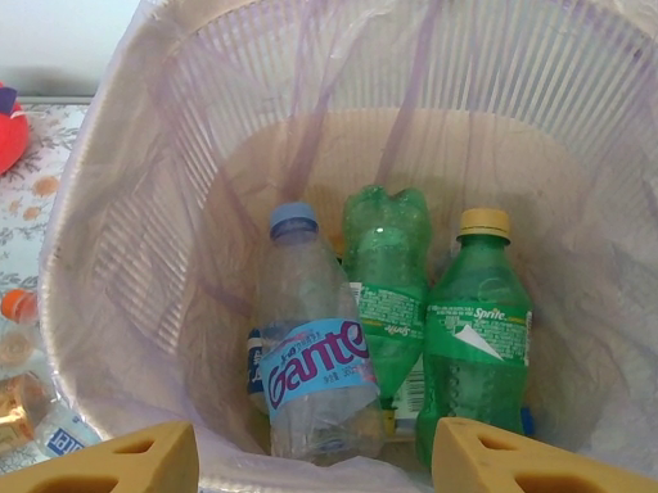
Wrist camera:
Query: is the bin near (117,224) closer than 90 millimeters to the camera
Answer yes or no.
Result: no
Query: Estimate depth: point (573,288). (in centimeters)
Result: 30.2
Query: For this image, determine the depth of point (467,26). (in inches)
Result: 10.7
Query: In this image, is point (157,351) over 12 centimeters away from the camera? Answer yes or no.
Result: yes
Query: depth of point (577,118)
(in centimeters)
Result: 27.5
